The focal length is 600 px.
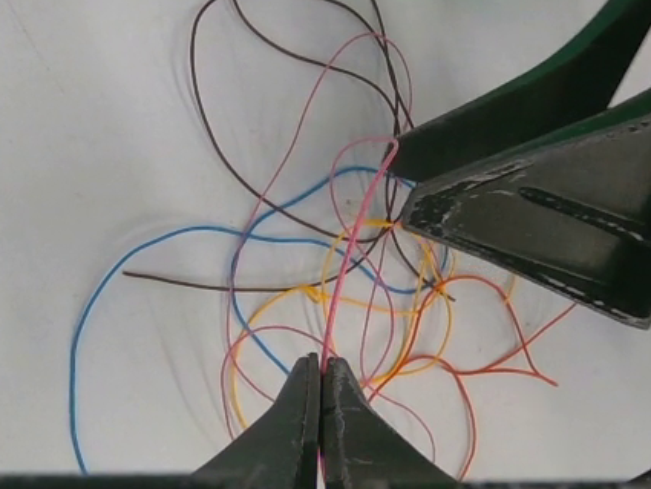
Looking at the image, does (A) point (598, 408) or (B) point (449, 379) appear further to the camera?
(A) point (598, 408)

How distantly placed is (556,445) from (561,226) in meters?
0.26

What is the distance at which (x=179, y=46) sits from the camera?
0.33m

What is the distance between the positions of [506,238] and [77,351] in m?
0.22

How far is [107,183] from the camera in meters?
0.31

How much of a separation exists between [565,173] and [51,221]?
9.62 inches

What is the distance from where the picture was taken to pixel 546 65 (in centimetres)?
23.8

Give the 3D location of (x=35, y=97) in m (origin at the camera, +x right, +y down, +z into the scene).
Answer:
(-0.146, -0.073, 0.307)

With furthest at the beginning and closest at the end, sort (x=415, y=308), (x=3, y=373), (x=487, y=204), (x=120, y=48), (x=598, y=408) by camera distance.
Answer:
(x=598, y=408) → (x=415, y=308) → (x=120, y=48) → (x=3, y=373) → (x=487, y=204)

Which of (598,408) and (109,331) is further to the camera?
(598,408)

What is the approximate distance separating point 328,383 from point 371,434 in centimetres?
3.0

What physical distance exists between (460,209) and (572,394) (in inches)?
10.71

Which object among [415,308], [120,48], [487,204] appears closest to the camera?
[487,204]

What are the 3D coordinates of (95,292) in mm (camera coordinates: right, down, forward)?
(-118, 25, 305)

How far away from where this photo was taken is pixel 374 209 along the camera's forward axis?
36.0cm

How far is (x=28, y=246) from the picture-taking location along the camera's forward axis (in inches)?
11.78

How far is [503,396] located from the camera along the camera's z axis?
1.244 feet

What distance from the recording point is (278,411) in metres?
0.10

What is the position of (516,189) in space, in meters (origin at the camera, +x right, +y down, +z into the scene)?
(0.057, -0.016, 0.181)

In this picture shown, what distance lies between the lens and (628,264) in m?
0.19

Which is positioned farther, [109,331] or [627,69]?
[109,331]

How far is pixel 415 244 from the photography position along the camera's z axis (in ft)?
1.21

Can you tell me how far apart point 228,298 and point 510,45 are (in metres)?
0.25
